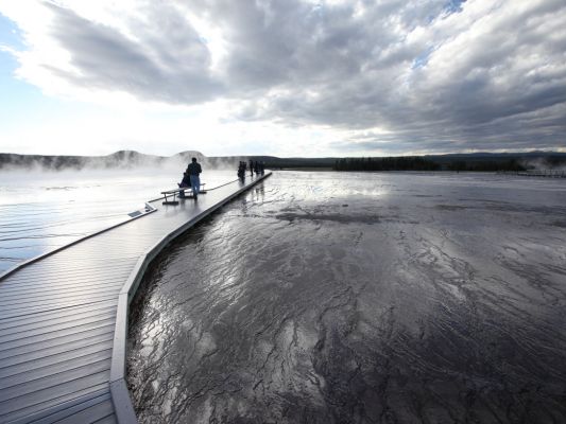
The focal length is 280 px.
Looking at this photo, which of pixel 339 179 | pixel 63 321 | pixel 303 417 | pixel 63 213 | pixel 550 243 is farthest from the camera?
pixel 339 179

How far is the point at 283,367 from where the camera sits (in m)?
3.35

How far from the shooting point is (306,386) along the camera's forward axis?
3.04 meters

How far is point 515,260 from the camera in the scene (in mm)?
6592

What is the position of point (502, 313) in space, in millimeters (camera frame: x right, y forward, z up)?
(3502, 4324, -1615)

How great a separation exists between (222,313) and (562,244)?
9.59m

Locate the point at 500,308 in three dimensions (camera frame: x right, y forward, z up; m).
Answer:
(3.57, 4.45, -1.59)

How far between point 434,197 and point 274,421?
18.8m

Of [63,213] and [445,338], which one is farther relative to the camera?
[63,213]

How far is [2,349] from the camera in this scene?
301 cm

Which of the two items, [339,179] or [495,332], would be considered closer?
[495,332]

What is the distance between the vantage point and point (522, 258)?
22.1ft

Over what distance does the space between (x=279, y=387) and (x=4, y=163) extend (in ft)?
360

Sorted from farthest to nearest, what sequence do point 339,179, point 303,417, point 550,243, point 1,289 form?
point 339,179 → point 550,243 → point 1,289 → point 303,417

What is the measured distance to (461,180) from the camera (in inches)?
1342

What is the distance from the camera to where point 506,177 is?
1591 inches

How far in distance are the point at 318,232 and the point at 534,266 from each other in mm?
5530

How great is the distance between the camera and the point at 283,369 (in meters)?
3.31

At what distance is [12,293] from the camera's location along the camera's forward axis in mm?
4270

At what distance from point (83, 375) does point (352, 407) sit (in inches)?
100

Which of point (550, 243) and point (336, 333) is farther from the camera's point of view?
point (550, 243)

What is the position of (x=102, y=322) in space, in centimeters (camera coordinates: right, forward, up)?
(-219, 349, -135)

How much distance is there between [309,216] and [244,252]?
5.04m
